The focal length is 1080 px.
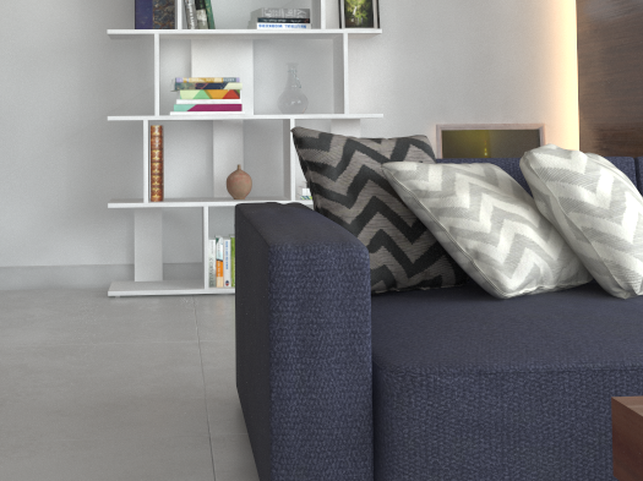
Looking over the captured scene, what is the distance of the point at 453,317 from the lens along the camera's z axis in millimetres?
2140

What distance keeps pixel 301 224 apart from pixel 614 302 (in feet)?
2.34

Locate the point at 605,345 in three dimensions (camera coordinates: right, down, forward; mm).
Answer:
(489, 176, 1946)

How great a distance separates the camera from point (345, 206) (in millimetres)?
2459

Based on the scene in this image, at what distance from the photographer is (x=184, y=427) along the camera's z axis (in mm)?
2582

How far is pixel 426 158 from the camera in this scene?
2652mm

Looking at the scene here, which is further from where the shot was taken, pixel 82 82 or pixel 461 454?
pixel 82 82

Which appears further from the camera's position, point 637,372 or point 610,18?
point 610,18

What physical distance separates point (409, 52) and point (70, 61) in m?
1.52

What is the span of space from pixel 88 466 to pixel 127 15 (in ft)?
9.16

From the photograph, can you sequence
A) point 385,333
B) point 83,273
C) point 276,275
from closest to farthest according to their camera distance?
point 276,275
point 385,333
point 83,273

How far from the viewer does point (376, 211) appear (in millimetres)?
2478

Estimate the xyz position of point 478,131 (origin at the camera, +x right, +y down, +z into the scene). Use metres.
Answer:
(0.71, -0.49, 4.92)

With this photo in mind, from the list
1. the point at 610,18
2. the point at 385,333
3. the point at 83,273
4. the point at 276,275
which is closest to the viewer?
the point at 276,275

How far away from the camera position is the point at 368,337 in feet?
6.09

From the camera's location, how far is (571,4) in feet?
16.1

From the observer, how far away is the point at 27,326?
12.6ft

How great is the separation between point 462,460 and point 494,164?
1093mm

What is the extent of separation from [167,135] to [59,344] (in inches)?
57.0

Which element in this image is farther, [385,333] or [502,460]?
[385,333]

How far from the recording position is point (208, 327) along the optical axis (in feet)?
12.6

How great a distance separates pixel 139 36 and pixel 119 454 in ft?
8.20

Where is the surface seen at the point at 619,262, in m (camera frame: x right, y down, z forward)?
(0.63, 0.04, 2.38)
